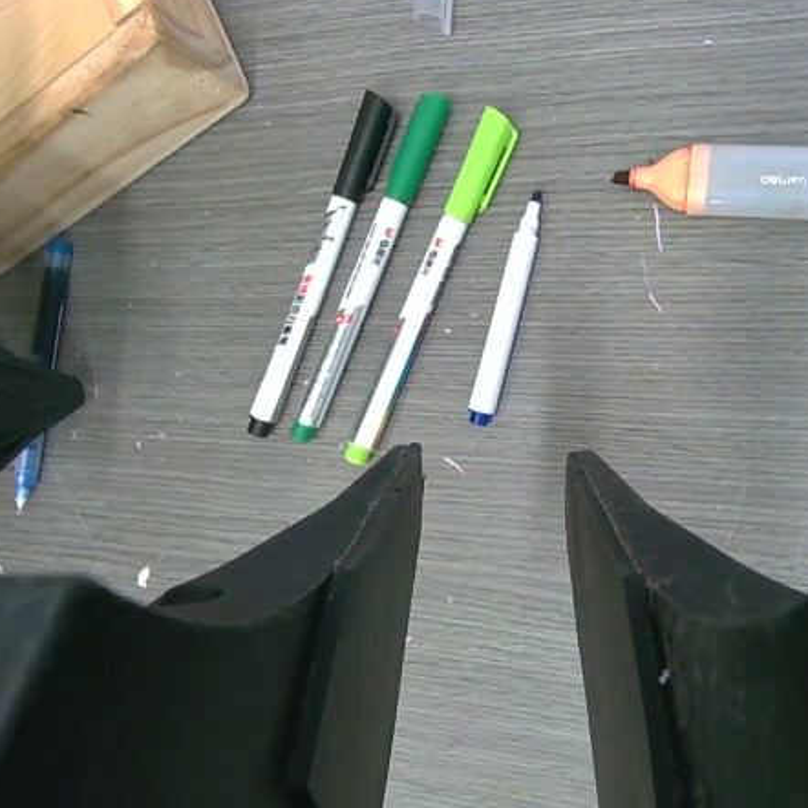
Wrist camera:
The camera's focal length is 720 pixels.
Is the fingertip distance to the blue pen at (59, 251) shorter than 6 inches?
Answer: no
